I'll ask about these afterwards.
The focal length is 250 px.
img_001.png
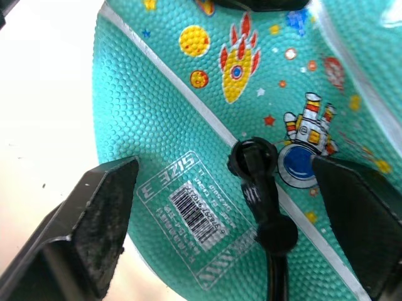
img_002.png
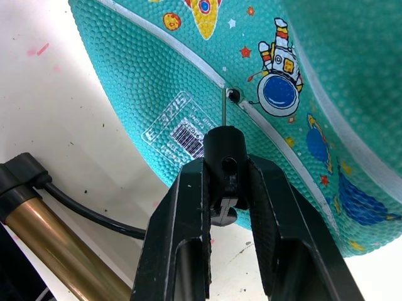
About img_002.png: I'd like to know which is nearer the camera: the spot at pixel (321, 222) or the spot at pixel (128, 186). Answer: spot at pixel (321, 222)
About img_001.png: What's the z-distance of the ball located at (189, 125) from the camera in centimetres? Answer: 11.0
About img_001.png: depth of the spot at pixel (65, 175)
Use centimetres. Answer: 17.1
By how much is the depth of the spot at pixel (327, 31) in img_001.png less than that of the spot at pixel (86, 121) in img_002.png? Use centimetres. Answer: 13.7
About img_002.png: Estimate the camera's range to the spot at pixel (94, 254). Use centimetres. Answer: 19.2
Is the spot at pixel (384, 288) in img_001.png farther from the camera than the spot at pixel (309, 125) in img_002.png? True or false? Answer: false
